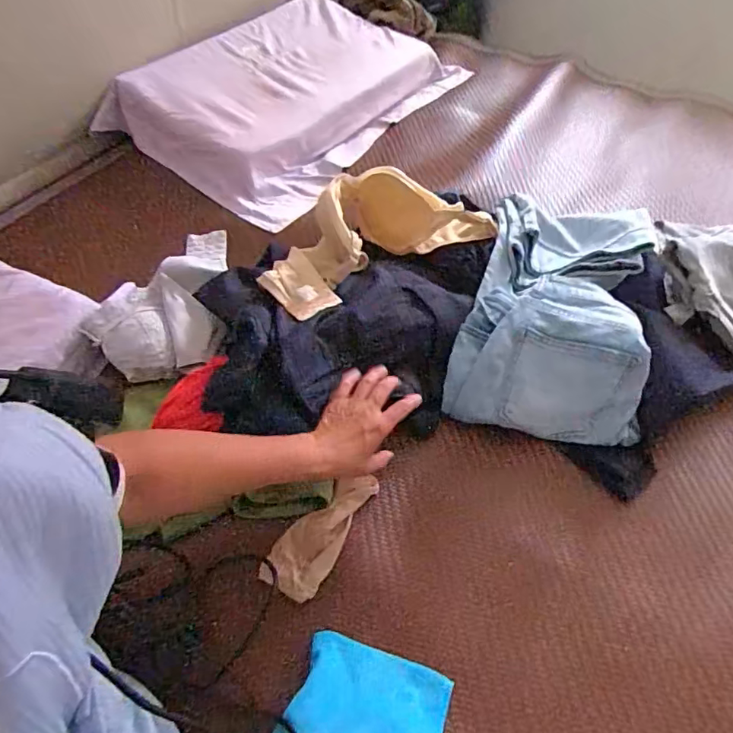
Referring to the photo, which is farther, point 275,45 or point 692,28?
point 692,28

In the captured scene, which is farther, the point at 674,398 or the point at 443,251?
the point at 443,251

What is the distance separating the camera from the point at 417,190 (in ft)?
2.55

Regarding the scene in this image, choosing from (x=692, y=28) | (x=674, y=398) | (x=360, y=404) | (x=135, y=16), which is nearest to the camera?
(x=360, y=404)

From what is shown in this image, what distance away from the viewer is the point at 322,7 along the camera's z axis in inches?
48.56

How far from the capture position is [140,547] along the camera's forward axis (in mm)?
508

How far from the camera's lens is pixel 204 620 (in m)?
0.52

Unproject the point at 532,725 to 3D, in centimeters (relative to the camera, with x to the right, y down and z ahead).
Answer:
(15.5, 33.6, 48.7)

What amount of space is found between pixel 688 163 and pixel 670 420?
2.324 ft

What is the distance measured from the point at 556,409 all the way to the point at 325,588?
1.127 ft

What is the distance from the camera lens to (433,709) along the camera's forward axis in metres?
0.48

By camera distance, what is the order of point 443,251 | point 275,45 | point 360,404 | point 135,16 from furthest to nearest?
point 135,16, point 275,45, point 443,251, point 360,404

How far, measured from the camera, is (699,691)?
0.50 metres

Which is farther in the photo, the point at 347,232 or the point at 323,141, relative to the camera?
the point at 323,141

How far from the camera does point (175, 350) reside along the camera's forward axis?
70.1 cm

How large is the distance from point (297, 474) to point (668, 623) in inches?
16.36

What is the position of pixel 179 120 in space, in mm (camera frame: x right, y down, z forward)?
(-361, -473, 1004)

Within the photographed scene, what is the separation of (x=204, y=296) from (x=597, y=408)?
0.54m

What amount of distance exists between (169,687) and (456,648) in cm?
27.8

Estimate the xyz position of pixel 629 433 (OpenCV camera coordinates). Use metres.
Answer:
(0.324, 0.082, 0.642)

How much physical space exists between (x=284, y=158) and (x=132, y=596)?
2.581 feet

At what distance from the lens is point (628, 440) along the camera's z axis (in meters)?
0.64

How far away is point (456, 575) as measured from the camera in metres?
0.58
